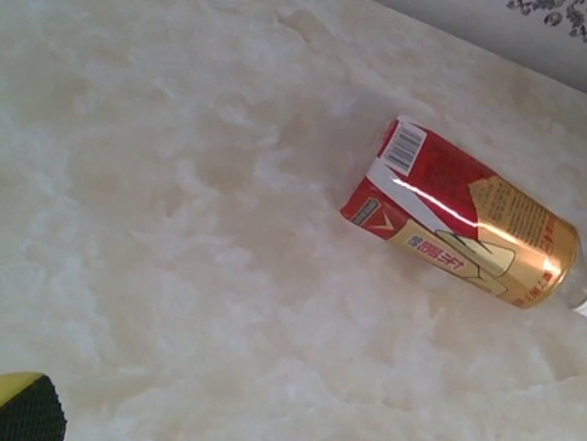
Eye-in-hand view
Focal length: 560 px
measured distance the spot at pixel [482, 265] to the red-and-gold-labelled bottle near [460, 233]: 1 inch.
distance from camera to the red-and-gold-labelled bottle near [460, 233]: 13 inches.
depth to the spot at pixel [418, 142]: 13 inches.
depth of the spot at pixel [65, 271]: 12 inches.
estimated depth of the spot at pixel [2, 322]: 12 inches.
